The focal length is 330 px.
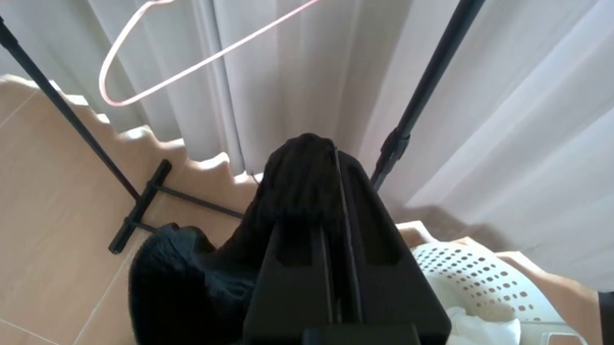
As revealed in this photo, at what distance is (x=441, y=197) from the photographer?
1.08 m

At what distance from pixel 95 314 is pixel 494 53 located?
133.0cm

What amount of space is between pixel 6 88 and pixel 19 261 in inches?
34.69

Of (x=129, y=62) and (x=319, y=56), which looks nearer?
(x=319, y=56)

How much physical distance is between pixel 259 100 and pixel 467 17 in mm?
706

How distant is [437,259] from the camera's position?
3.356 ft

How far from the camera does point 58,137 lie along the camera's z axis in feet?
4.56

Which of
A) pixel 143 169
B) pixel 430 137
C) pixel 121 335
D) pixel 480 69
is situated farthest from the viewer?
pixel 143 169

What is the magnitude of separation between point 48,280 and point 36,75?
77.8 cm

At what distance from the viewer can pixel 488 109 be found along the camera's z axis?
0.70 meters

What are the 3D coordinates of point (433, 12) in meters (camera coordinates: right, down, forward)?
(0.215, -0.272, 0.568)

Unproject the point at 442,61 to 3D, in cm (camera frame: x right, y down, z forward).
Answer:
(13.8, -11.3, 34.1)

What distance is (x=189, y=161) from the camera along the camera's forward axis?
1384 millimetres

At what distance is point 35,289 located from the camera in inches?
42.73

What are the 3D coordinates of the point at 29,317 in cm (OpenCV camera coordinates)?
(-90.6, 47.2, 104.3)

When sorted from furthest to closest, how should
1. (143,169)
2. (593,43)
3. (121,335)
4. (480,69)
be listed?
1. (143,169)
2. (121,335)
3. (480,69)
4. (593,43)

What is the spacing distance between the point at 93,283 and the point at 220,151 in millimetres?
649

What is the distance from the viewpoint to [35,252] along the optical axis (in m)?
1.14

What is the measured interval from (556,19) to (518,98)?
16.9 cm

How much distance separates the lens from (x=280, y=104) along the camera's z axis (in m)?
0.95

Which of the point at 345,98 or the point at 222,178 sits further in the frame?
the point at 222,178

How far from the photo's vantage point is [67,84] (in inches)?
51.11
